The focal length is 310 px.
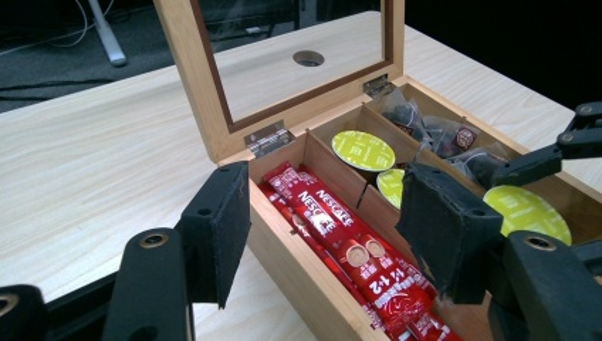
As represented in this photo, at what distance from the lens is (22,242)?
0.252m

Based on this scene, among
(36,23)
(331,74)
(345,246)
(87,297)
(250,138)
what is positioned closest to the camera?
(87,297)

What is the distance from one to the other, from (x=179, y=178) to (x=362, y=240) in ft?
0.630

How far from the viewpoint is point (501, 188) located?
208 millimetres

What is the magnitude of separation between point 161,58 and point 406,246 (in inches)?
66.29

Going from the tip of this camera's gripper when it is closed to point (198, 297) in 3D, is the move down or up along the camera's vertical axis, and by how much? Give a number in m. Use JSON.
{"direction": "down", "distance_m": 0.024}

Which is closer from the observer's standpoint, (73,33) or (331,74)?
(331,74)

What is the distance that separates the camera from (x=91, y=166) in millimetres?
309

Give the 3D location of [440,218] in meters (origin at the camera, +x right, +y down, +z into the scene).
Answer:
(0.037, 0.012, 0.081)

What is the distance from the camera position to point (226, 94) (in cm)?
22.5

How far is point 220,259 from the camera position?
7.4cm

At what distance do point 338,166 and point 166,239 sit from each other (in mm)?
189

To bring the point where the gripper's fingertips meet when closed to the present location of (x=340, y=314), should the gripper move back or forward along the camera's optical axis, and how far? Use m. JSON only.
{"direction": "forward", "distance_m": 0.054}

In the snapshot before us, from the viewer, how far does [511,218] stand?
0.194 meters

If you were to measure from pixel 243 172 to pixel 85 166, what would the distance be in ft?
0.950

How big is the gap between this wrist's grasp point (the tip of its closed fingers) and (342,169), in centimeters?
13.2

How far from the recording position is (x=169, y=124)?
358mm

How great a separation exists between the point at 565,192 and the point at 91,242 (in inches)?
15.52

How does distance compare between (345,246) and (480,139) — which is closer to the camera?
(345,246)

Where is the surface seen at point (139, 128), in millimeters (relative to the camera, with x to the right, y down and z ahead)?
(-184, -48, 350)

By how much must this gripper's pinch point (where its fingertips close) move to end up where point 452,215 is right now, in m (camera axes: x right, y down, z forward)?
(0.028, 0.004, -0.038)

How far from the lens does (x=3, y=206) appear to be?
10.70 inches

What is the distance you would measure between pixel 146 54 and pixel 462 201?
5.992ft

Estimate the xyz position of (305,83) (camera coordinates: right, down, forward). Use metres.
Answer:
(0.004, -0.076, 0.268)

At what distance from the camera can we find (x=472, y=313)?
195mm

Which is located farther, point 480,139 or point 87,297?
point 480,139

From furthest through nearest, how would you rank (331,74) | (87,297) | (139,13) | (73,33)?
(139,13)
(73,33)
(331,74)
(87,297)
